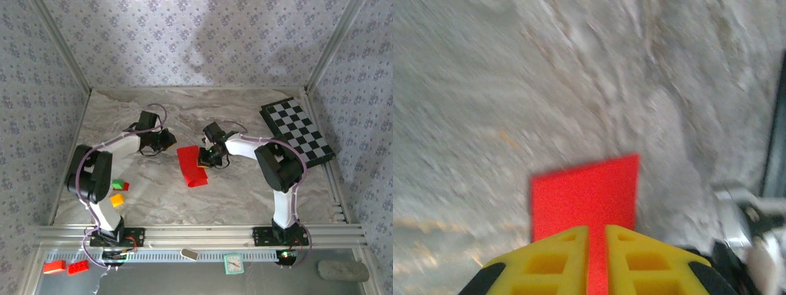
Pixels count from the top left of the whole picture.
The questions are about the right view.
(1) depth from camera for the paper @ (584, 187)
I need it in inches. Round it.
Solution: Roughly 7 in from the viewpoint.
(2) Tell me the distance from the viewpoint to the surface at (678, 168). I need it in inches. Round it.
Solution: Roughly 10 in.
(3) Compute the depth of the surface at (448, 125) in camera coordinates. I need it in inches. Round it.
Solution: 4 in, roughly.
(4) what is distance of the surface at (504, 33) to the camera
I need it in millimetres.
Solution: Maybe 115 mm.
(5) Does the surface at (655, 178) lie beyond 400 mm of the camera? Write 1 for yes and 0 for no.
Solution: 0
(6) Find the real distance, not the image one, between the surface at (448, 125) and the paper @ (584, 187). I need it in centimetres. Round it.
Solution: Just about 9 cm.
